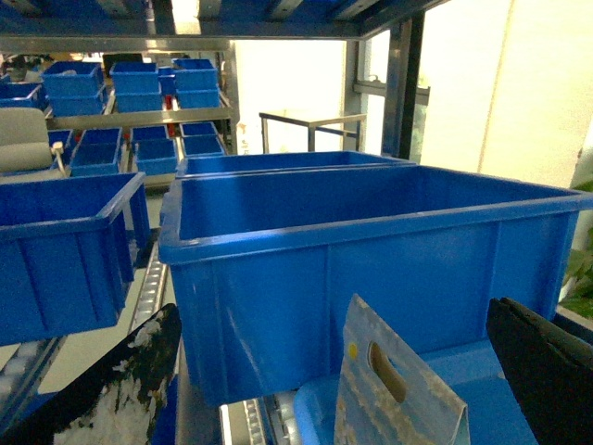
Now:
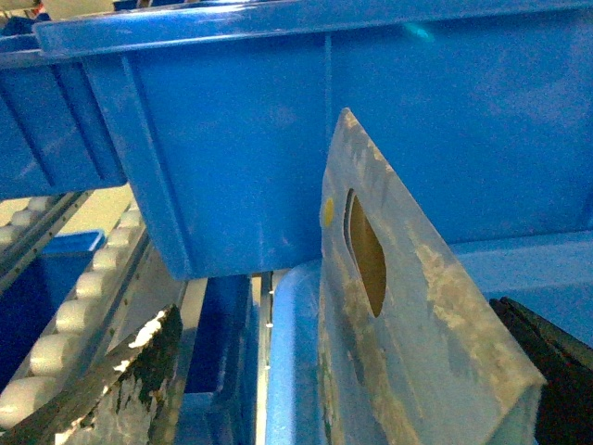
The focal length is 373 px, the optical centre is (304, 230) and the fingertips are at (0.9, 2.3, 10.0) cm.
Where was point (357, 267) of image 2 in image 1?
[381, 381]
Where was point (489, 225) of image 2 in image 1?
[424, 342]
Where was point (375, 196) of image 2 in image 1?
[392, 347]
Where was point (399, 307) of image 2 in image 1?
[415, 395]
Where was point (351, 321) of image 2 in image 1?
[383, 409]
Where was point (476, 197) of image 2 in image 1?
[414, 326]
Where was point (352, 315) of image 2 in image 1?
[383, 406]
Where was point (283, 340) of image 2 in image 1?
[312, 440]
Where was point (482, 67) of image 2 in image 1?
[413, 250]
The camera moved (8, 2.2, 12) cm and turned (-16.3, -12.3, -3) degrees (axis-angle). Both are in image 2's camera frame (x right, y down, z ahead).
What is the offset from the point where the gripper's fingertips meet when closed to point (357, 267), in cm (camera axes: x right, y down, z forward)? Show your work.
Same point in image 1: (381, 381)
Lens distortion: small
Without the rotation = (381, 381) rotated by (16.3, 12.3, 3) degrees = (456, 279)
Shift in x = 456 − 357 = 99 px
Pixels from centre = 456 − 304 = 152 px
Depth = (focal length × move right − pixels from centre × move ahead) / shift = (373 × 8 − 152 × 12) / 99 = (2984 − 1824) / 99 = 1160 / 99 = 11.7 cm
Right of the camera = (x − centre x) × depth / focal length = (357 − 304) × 11.7 / 373 = 1.7 cm
Down from the camera = (y − centre y) × depth / focal length = (267 − 230) × 11.7 / 373 = 1.2 cm
From the fingertips = (right, down, depth) − fingertips = (1.7, 1.2, 11.7) − (0.9, 2.3, 10.0) = (0.8, -1.1, 1.7) cm
Is that point where the fingertips would close? no
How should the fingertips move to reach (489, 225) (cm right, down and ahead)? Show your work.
Same point in image 1: (424, 342)
Lens distortion: small, but the shift is too small to rely on once the turn is undone
Depth by eye ≈ 27.1 cm
Right of the camera = (x − centre x) × depth / focal length = (489 − 304) × 27.1 / 373 = 13.4 cm
Down from the camera = (y − centre y) × depth / focal length = (225 − 230) × 27.1 / 373 = -0.4 cm
From the fingertips = (right, down, depth) − fingertips = (13.4, -0.4, 27.1) − (0.9, 2.3, 10.0) = (12.5, -2.7, 17.1) cm
Is that point where the fingertips would close? no
